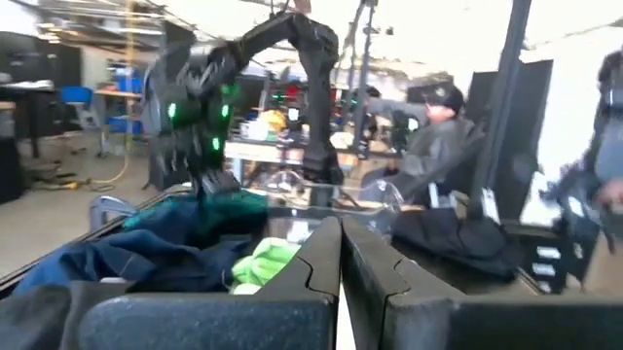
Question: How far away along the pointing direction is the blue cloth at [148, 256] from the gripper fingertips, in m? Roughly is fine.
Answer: Around 0.24m

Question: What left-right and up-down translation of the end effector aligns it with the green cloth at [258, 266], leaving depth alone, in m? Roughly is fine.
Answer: Left: 0.08m and down: 0.20m

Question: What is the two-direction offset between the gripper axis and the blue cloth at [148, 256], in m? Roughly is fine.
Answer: Left: 0.22m and down: 0.17m

